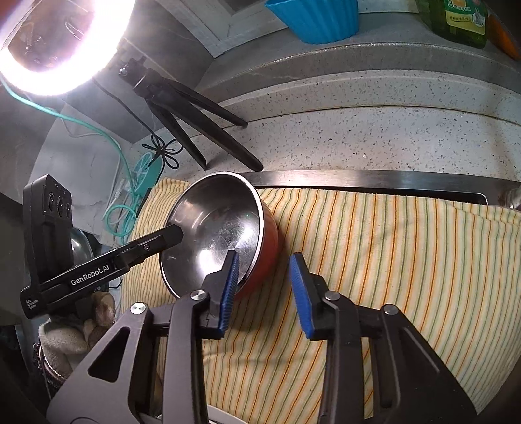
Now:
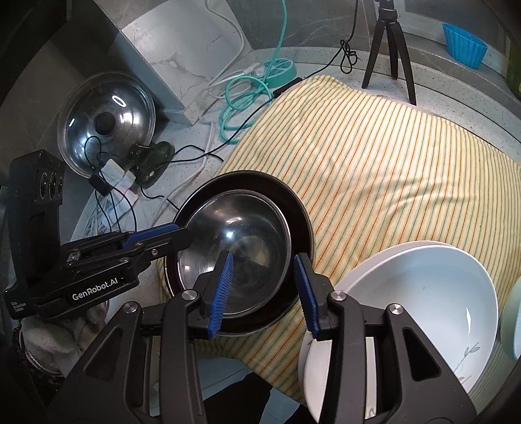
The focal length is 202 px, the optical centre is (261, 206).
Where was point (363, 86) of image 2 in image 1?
[205, 167]
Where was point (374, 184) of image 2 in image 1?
hidden
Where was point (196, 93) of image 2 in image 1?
[101, 218]
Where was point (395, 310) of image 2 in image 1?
on the gripper
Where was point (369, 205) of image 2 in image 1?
hidden
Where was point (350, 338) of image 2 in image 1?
on the gripper
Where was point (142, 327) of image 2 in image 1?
on the gripper
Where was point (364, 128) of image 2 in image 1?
hidden
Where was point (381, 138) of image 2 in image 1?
hidden
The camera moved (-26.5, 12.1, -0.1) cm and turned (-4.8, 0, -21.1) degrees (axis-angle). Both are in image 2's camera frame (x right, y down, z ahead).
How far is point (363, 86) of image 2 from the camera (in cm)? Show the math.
Match in image 1: (205, 167)
Lens distortion: too large to triangulate
Depth by eye ≈ 31.4 cm
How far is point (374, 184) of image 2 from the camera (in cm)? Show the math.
Match in image 1: hidden, so can't triangulate
Depth by eye ≈ 19.9 cm
